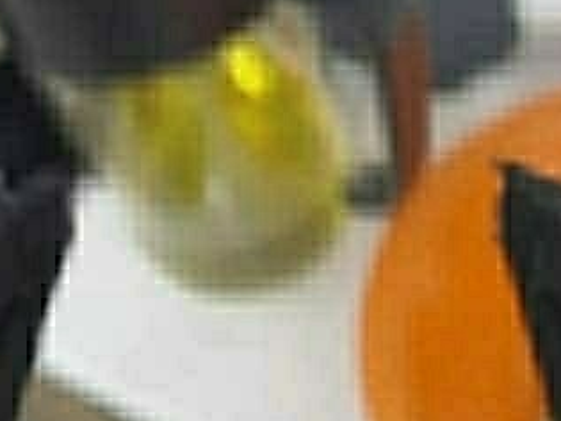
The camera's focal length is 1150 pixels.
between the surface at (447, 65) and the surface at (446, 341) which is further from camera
The surface at (447, 65) is more distant.
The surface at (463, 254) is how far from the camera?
Its depth is about 13.6 inches.
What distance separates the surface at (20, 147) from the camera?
It's roughly 15.8 inches from the lens.
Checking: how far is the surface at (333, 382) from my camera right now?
Around 14.0 inches.
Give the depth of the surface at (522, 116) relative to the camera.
Maybe 14.2 inches.
